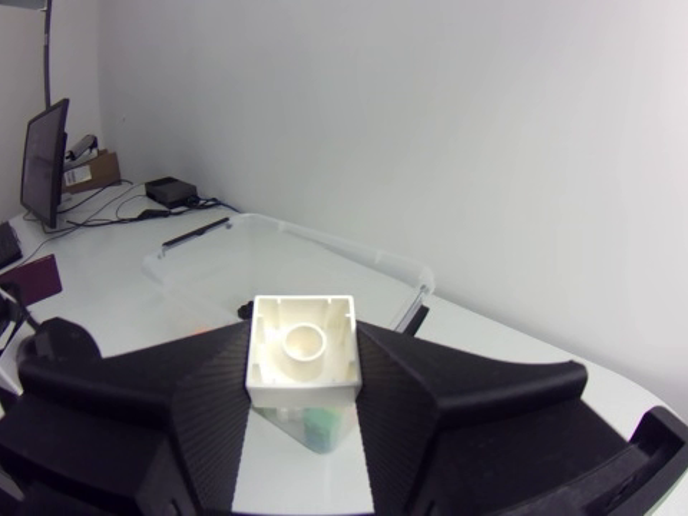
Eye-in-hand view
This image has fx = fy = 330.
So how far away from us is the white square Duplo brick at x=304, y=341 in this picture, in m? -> Around 0.099 meters.
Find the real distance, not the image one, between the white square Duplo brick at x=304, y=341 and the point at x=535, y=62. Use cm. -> My estimate is 50.2 centimeters.
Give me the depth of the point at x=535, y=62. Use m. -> 0.356 meters or so.
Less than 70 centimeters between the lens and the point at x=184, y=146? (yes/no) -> No
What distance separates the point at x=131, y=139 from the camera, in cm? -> Roughly 147.0 centimeters from the viewpoint.
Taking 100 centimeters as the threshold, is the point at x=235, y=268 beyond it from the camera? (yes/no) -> No
